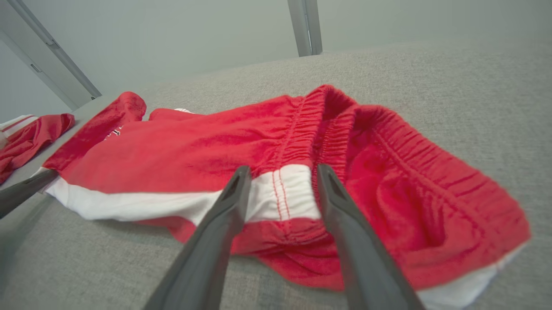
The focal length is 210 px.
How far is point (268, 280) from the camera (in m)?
0.109
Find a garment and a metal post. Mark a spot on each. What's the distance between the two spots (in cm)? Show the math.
Garment: at (215, 142), depth ≈ 12.6 cm
Metal post: at (305, 26), depth ≈ 57.6 cm
Offset in the image plane ≈ 36.2 cm
Depth offset = 57.6 - 12.6 = 45.0 cm
Total distance = √(offset in the image plane² + depth offset²) = √(36.2² + 45.0²) = 57.8 cm
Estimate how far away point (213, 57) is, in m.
0.708
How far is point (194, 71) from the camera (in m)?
0.767
